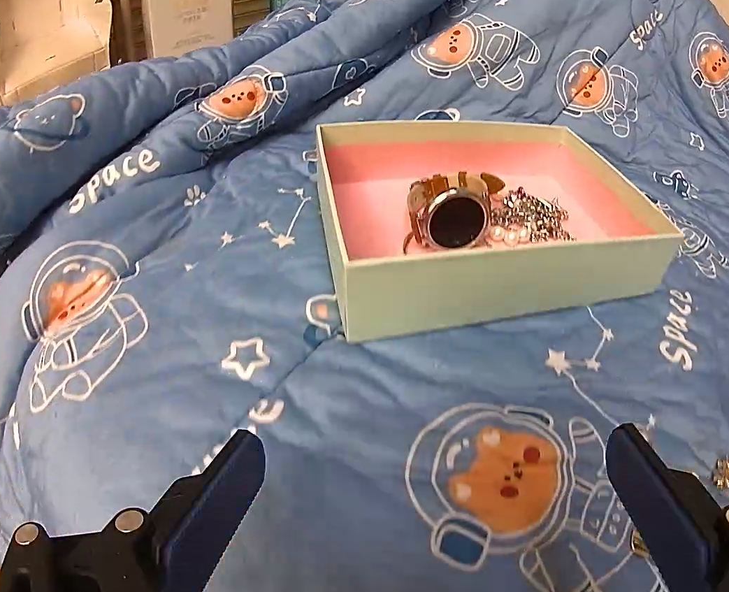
Measured from the camera, pixel 135,426 is 16 centimeters away.
As far as I can tell, pixel 301,511 is 14 centimeters from the camera.
Between pixel 108,246 and pixel 493,163, the greater distance from the camera belongs to pixel 493,163.
The camera is separated from pixel 371,456 by 16 centimeters.
The nearer to the camera, of pixel 149,1 and pixel 205,545, is pixel 205,545.
The segment joining pixel 149,1 and pixel 493,163 has a length of 49 centimeters.
